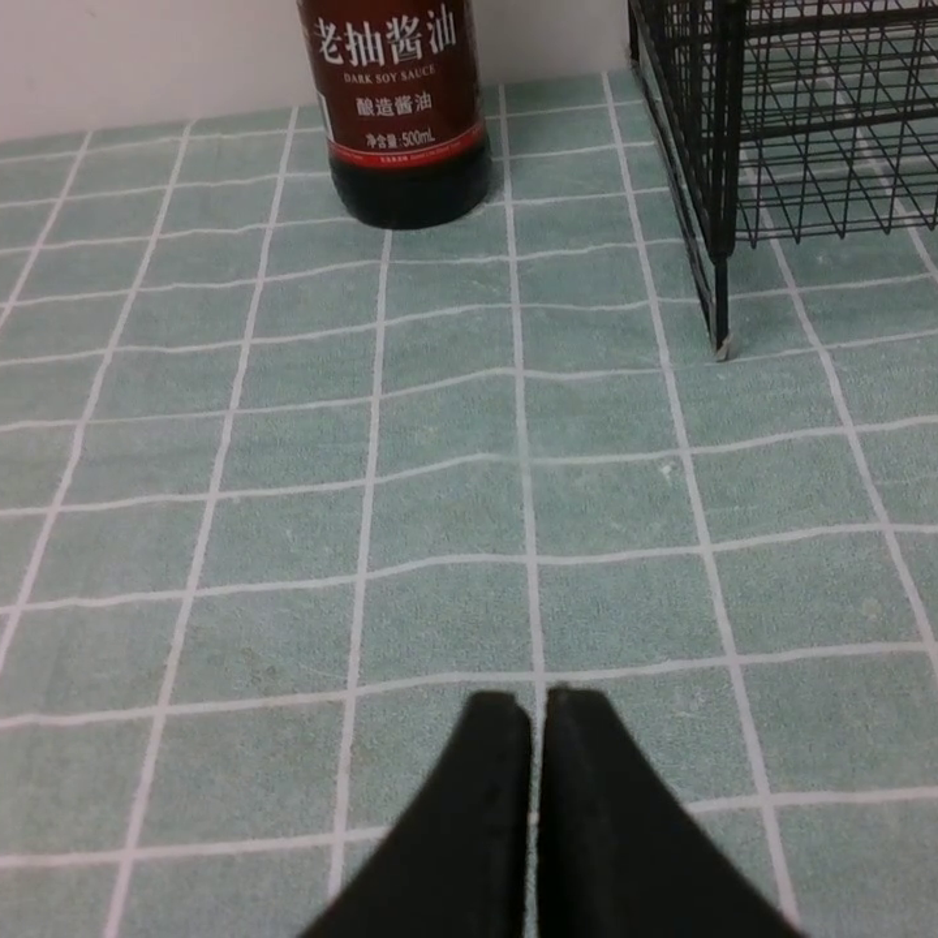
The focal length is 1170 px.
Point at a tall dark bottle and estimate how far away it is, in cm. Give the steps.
Position in the image: (391, 47)
Opposite edges: (325, 118), (480, 99)
Size in the image = √((480 − 325)² + (118 − 99)²) = 156 px
Real size ≈ 6.0 cm
Distance from the camera = focal length × real size ÷ size in the image = 1170 × 6.0 ÷ 156 = 45.0 cm
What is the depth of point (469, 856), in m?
0.08
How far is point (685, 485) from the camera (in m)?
0.35
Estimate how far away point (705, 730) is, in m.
0.28
